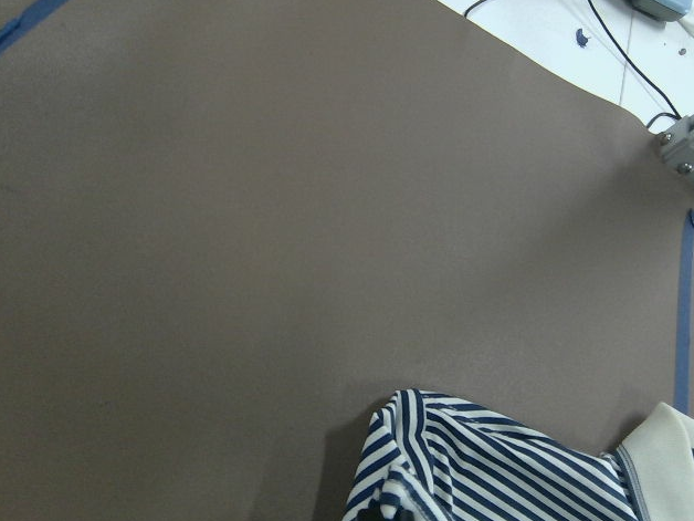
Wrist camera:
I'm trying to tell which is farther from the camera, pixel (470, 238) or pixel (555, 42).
pixel (555, 42)
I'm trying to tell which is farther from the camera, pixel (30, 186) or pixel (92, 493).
pixel (30, 186)
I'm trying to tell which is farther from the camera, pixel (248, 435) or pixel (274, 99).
pixel (274, 99)
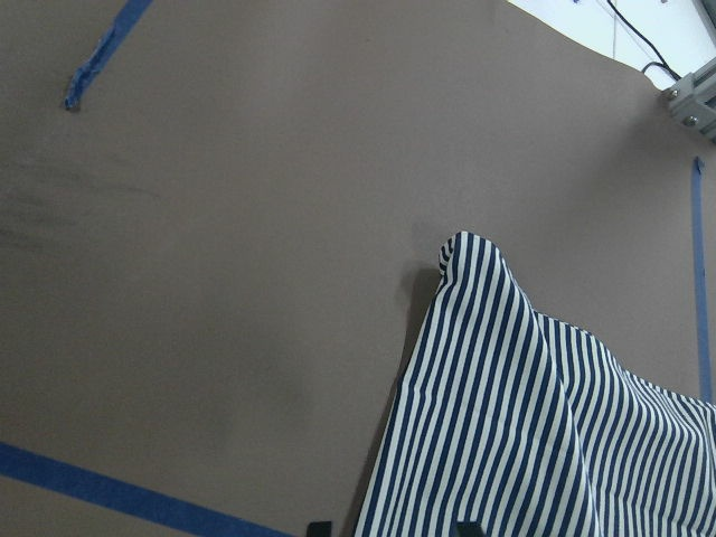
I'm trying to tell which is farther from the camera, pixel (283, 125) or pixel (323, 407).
pixel (283, 125)
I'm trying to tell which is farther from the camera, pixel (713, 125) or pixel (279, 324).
pixel (713, 125)
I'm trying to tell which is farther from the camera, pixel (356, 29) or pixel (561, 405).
pixel (356, 29)
